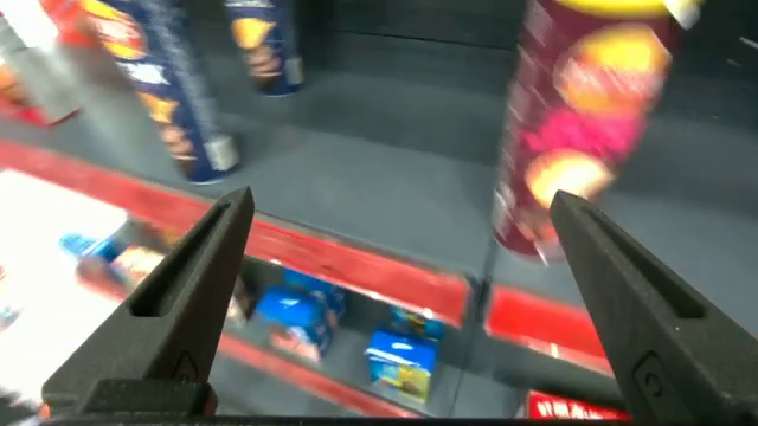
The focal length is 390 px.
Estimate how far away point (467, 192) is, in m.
0.377
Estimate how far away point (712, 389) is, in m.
0.063
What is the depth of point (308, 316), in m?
0.597
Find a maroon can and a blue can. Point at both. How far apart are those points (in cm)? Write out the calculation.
Maroon can: at (596, 45), depth ~ 19.2 cm
Blue can: at (140, 25), depth ~ 29.9 cm
Offset in the image plane ~ 30.2 cm
Depth offset = 29.9 - 19.2 = 10.7 cm
Distance = sqrt(offset in the image plane**2 + depth offset**2) = sqrt(30.2**2 + 10.7**2) = 32.0 cm
